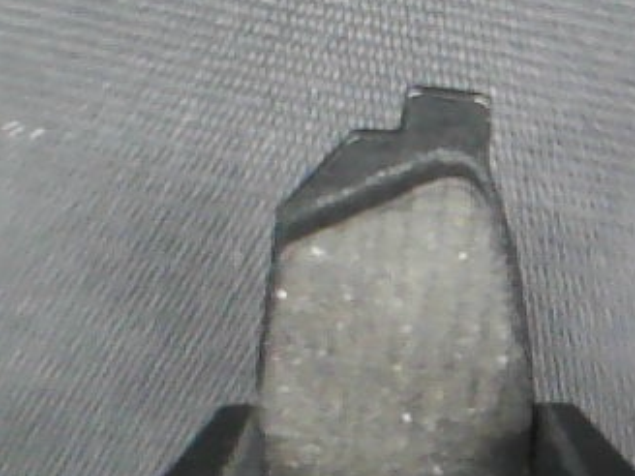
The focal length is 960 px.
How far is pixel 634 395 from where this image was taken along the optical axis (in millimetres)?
174

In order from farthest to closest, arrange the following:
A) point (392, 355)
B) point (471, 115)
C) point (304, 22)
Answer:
1. point (304, 22)
2. point (471, 115)
3. point (392, 355)

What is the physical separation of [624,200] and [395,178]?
76 millimetres

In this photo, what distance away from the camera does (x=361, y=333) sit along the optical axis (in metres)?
0.11

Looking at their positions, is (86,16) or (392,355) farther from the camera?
(86,16)

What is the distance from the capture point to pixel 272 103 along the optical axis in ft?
0.56

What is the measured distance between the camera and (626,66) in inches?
6.72

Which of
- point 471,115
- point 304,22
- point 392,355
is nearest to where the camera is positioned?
point 392,355

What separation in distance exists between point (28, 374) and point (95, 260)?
0.02 m

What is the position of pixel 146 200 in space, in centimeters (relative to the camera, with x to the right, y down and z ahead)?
(-3.0, -0.7, 17.4)

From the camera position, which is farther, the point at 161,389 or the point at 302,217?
the point at 161,389

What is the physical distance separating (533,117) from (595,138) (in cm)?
1.2

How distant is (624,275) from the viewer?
173 mm

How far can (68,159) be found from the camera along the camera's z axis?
17.4cm

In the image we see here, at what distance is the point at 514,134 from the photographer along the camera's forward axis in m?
0.17

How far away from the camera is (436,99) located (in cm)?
14.2

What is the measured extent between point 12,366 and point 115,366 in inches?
0.71

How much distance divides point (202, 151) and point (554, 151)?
0.06 metres

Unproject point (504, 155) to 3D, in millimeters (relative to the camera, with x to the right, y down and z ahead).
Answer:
(34, -15, 171)

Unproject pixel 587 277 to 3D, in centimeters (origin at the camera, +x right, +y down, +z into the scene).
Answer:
(5.0, 0.7, 17.3)

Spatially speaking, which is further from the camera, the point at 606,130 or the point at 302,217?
the point at 606,130

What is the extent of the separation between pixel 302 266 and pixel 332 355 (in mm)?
11

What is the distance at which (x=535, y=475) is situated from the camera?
11.0 centimetres
